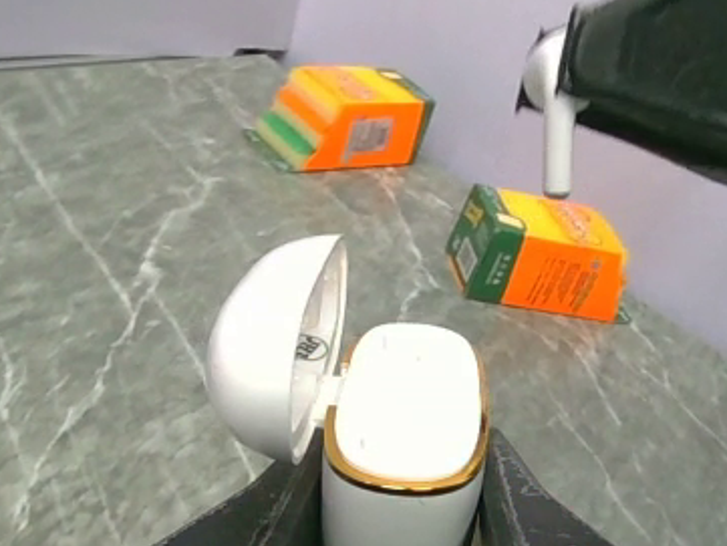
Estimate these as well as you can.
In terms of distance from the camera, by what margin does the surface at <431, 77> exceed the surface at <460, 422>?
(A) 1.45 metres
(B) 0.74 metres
(B)
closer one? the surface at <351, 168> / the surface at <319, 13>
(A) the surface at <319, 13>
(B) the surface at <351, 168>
(B)
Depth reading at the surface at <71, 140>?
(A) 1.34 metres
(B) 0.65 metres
(B)
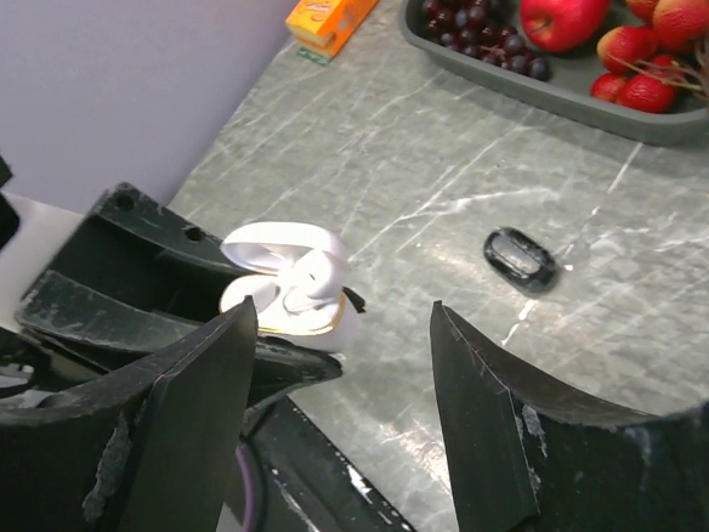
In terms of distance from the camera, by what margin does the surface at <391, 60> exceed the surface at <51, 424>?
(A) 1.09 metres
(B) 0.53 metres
(B)
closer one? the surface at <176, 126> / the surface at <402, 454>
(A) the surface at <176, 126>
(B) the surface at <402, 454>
(B)
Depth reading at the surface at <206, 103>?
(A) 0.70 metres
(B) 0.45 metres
(A)
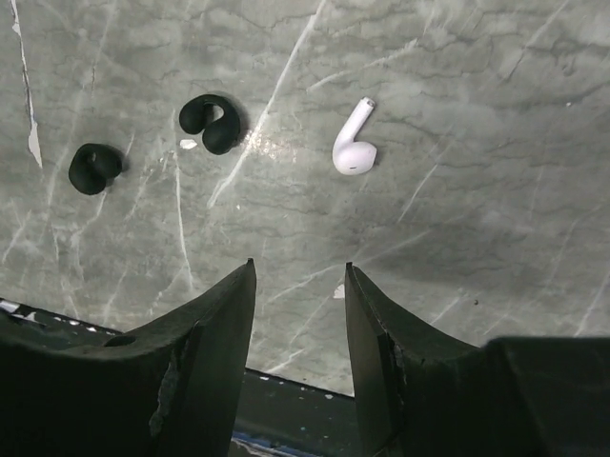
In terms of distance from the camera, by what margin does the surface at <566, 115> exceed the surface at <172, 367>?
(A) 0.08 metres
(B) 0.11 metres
(A)
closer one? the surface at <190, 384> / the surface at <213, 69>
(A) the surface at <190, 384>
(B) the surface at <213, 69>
(A)
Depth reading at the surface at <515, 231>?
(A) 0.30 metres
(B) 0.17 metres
(B)
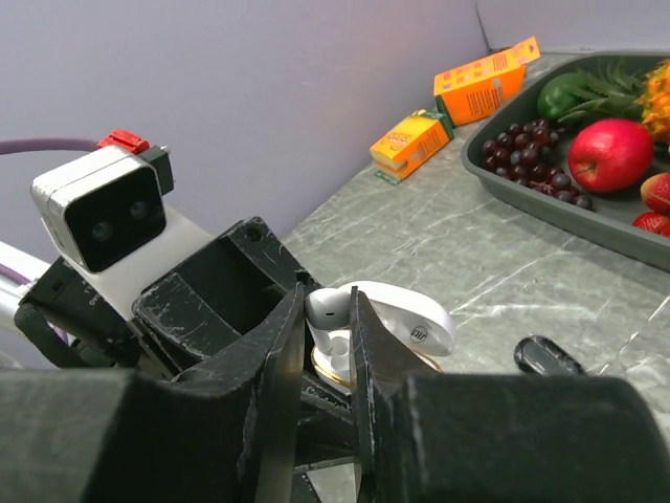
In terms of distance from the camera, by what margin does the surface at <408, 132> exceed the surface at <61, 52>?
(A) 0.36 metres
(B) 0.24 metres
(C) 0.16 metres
(C)
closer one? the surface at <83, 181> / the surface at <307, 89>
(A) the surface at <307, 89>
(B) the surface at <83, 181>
(B)
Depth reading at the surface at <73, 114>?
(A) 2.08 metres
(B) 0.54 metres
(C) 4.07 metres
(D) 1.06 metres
(B)
